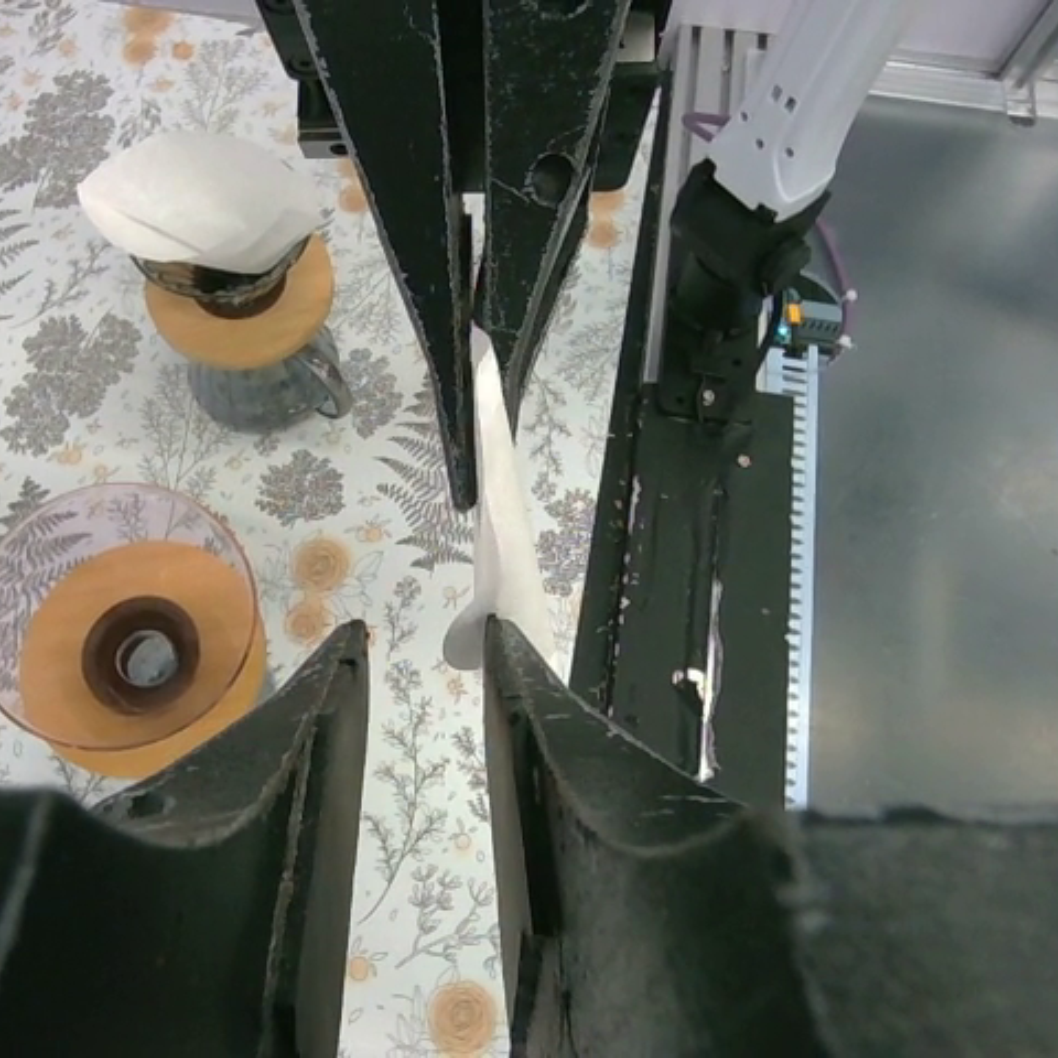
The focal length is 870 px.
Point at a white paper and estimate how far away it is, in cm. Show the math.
Pixel: (208, 199)
Opposite edges: (83, 184), (321, 215)
Span in pixels = √((321 − 83)² + (215 − 184)²) = 240 px
Physical span ≈ 13.2 cm
Distance = focal length × physical span ÷ span in pixels = 870 × 13.2 ÷ 240 = 47.9 cm
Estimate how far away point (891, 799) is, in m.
0.534
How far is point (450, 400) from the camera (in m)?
0.179
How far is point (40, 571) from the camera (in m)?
0.417
